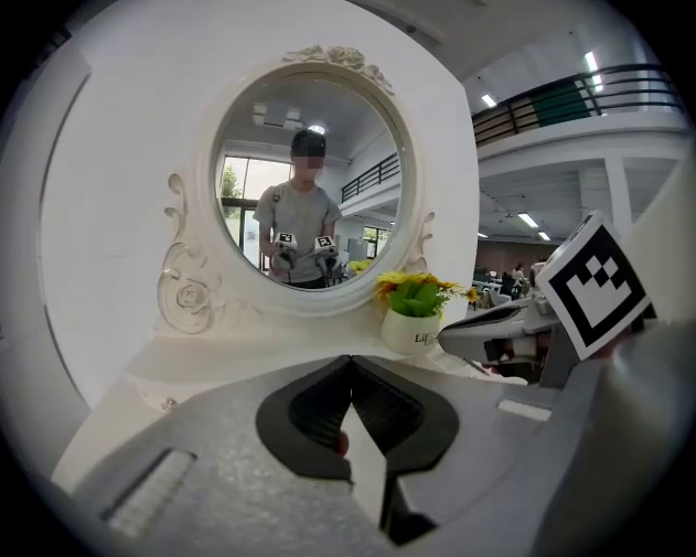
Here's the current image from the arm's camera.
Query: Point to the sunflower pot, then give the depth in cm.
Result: 414,323, 30 centimetres
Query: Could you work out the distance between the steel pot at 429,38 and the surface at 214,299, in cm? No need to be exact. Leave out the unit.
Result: Steel pot not found
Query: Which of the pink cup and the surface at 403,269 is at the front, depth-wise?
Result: Not in view
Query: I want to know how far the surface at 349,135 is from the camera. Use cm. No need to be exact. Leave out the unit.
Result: 34
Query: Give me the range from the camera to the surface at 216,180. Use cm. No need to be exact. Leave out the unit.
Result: 24
